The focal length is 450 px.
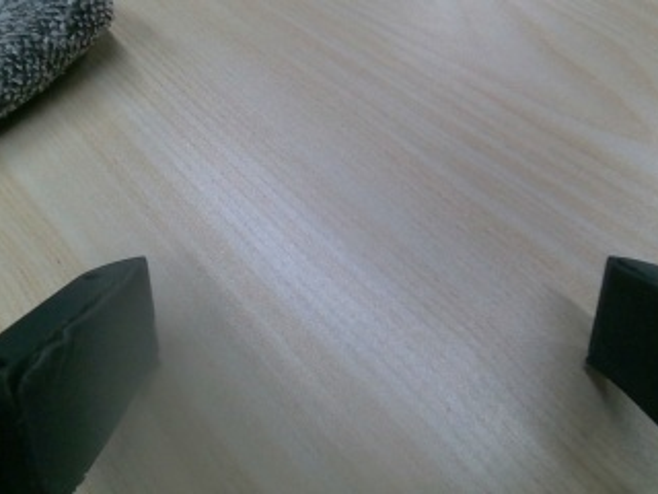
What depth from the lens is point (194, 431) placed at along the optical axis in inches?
3.65

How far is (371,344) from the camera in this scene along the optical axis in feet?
0.327

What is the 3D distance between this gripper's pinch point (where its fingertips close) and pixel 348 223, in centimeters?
1.3

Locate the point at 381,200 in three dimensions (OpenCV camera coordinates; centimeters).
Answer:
(1.4, -1.2, 11.5)

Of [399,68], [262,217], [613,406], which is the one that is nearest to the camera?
[613,406]

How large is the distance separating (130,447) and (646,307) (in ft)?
0.328

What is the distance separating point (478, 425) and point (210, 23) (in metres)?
0.140

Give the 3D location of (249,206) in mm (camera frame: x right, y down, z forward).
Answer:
(-20, -10, 116)

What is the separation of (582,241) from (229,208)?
0.089 m

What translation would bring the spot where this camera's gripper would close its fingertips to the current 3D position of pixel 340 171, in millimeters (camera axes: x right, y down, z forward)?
(-7, -26, 7)

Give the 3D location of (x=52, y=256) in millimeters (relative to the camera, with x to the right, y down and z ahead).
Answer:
(-69, 2, 111)

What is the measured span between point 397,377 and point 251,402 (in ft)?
0.104

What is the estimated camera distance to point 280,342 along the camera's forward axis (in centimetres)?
10.0

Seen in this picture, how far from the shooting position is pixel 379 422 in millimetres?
92

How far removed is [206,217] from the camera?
0.115m

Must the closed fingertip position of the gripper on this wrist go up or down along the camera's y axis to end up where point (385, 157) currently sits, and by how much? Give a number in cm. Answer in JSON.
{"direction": "up", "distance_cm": 3.1}

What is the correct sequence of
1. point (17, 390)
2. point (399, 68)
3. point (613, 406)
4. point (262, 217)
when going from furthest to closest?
point (399, 68)
point (262, 217)
point (613, 406)
point (17, 390)

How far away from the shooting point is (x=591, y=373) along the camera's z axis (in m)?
0.096

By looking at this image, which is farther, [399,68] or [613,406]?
[399,68]

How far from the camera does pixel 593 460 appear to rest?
0.088 meters

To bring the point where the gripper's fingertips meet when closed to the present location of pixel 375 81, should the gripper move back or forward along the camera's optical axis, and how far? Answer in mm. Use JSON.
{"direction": "forward", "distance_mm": 21}

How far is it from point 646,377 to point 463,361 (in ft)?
0.110

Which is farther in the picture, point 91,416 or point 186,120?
point 186,120

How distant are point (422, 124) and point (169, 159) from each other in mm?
71

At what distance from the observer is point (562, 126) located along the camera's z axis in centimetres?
12.4

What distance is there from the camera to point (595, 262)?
10.6 centimetres

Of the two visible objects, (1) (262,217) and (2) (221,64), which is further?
(2) (221,64)
